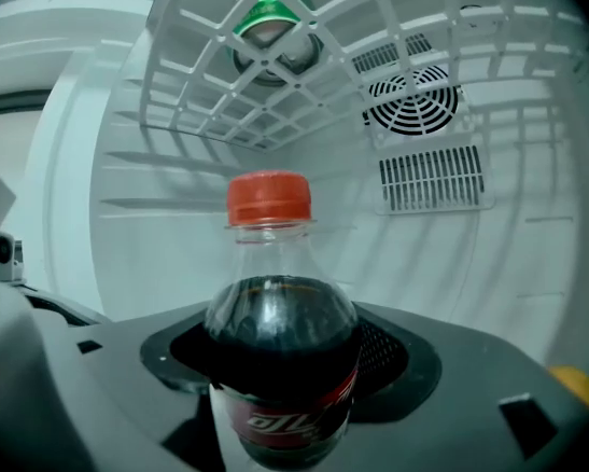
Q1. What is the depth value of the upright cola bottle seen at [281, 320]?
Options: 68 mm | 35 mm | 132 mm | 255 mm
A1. 68 mm

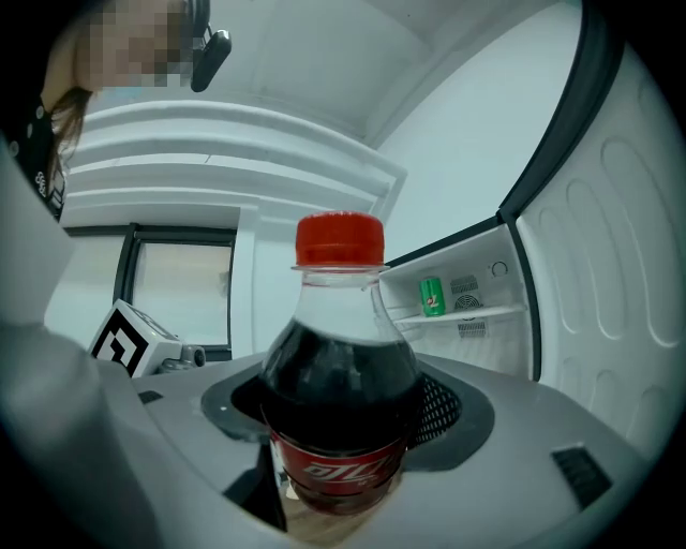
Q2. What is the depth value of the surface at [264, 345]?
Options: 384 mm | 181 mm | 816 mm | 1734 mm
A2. 816 mm

